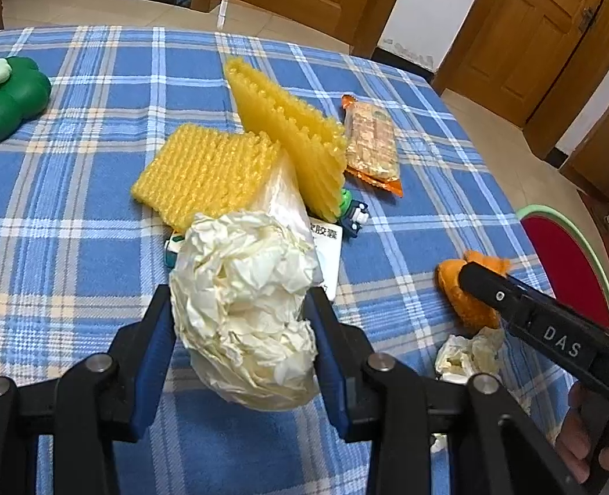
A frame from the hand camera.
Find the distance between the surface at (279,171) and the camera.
Roughly 6.7 inches

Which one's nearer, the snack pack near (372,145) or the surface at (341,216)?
The surface at (341,216)

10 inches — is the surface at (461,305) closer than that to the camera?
Yes

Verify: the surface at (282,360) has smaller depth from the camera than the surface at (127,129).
Yes

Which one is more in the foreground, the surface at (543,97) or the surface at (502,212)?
The surface at (502,212)

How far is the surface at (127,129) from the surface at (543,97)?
Roughly 101.3 inches

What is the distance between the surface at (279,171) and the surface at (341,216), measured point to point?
Roughly 2.7 inches

